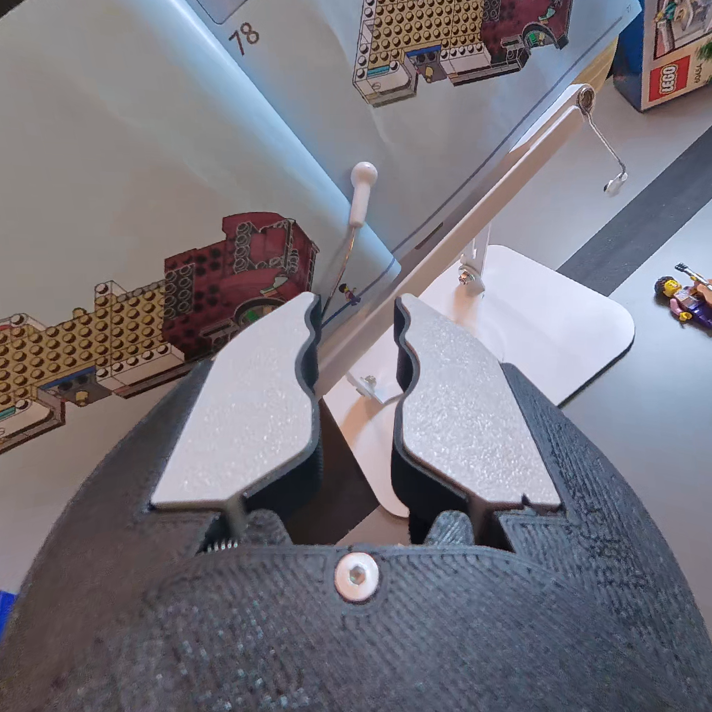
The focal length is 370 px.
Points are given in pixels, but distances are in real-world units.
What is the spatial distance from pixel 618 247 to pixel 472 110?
0.717ft

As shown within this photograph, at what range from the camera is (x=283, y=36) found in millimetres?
115

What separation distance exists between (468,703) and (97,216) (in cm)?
12.7

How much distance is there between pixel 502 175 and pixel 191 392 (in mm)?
158

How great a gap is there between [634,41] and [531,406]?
449 mm

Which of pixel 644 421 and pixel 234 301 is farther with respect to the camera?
pixel 644 421

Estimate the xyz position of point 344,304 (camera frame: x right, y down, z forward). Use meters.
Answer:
(-0.005, -0.020, 0.138)

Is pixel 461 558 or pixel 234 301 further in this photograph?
pixel 234 301

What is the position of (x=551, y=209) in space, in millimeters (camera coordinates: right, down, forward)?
(190, -144, 346)

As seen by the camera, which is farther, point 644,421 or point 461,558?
point 644,421

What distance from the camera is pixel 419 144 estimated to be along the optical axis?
14.2 cm

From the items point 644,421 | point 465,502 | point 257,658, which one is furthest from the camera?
point 644,421

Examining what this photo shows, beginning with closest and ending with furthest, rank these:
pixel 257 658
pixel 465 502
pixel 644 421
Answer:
pixel 257 658, pixel 465 502, pixel 644 421

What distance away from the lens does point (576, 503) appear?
0.065 meters

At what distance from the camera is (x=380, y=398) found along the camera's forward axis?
0.320 metres

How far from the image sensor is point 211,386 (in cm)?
8.8

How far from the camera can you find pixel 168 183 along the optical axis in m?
0.103

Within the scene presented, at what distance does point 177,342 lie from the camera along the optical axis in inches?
4.75

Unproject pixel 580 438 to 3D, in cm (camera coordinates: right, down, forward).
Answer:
(4.5, 1.6, 7.6)

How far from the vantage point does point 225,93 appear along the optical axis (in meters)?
0.102

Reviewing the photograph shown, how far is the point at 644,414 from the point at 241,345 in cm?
24.8

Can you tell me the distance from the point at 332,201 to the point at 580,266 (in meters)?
0.265

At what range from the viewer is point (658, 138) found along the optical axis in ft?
1.075
